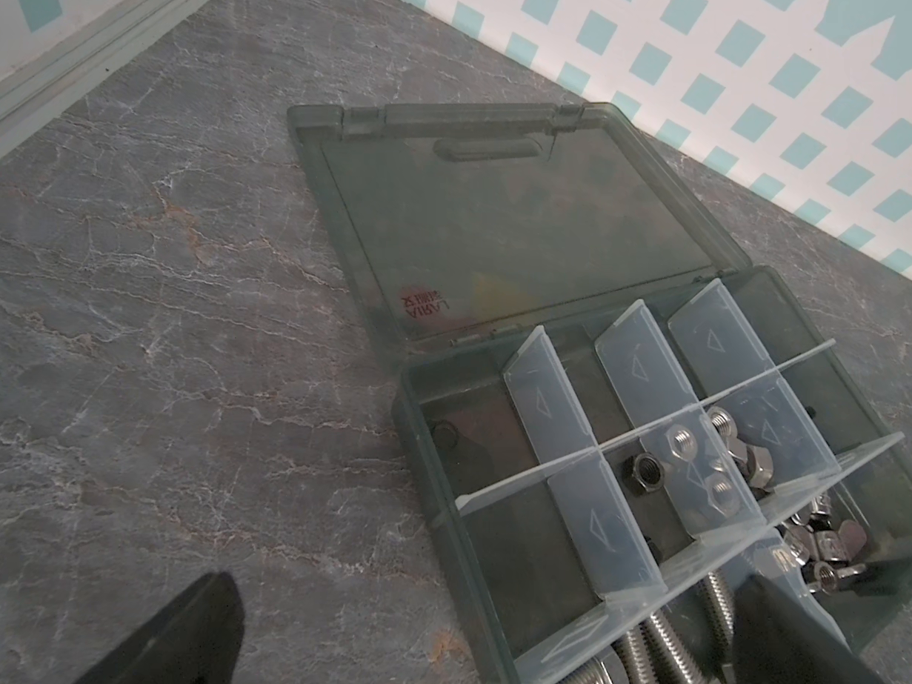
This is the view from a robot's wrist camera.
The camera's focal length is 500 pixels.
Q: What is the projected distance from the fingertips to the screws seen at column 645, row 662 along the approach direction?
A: Looks like 3.1 in.
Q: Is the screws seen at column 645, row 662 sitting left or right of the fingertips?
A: Hmm, right.
